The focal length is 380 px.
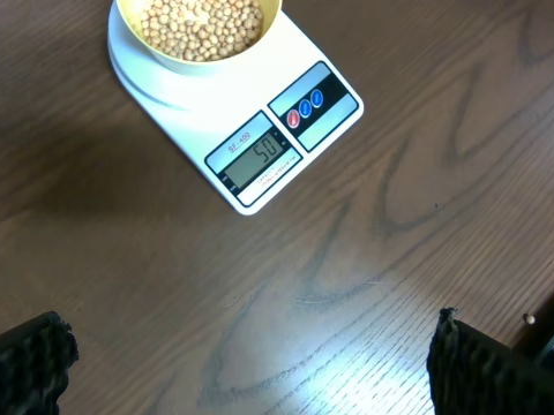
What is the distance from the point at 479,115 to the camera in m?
0.380

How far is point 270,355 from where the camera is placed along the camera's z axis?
31.5cm

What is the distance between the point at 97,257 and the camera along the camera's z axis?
1.003 ft

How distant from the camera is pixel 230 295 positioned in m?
0.318

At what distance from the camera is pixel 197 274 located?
31.6 cm

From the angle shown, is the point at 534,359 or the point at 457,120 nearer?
the point at 534,359

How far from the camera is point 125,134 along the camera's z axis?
32.5 centimetres

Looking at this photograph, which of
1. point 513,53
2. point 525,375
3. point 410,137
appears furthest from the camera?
point 513,53

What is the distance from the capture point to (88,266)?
30.4 centimetres

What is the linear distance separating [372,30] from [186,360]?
354 mm

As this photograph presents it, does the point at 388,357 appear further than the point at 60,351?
Yes

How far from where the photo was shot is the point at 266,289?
1.059 ft

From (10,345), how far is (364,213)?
0.306 metres

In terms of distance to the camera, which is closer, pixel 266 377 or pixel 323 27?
pixel 266 377

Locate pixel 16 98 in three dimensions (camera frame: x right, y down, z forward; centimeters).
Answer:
(-23.0, -9.6, 31.5)

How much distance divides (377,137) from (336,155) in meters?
0.045

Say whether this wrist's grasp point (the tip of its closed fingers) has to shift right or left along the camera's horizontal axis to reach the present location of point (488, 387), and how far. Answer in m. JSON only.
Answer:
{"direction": "right", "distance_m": 0.050}

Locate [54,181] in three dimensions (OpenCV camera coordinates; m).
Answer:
(-0.191, -0.022, 0.310)

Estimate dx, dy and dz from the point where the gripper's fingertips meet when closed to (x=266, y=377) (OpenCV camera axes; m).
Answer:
(-0.003, 0.108, 0.217)

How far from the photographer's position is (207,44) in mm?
291

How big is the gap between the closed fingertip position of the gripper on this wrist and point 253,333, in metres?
0.233

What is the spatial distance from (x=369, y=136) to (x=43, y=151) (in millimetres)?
294

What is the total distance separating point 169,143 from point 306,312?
0.192 meters

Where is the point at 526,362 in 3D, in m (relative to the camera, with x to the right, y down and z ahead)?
(0.047, 0.029, 0.073)

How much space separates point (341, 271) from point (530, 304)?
18.2cm

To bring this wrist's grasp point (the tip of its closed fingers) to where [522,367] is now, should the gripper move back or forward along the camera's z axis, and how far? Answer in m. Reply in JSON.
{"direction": "back", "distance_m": 0.024}

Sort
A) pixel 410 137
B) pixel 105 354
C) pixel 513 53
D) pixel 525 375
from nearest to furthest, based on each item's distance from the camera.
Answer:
pixel 525 375
pixel 105 354
pixel 410 137
pixel 513 53
